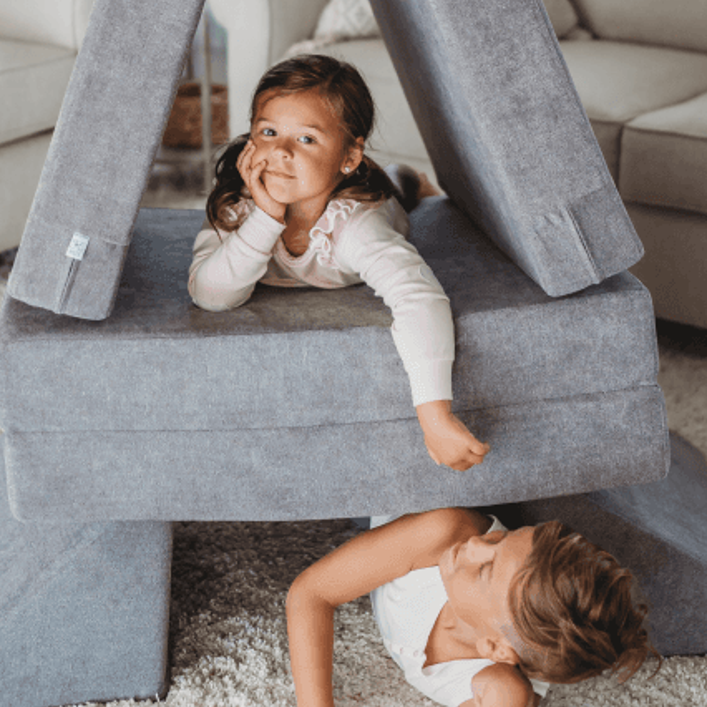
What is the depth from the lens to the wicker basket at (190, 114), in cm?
329.3
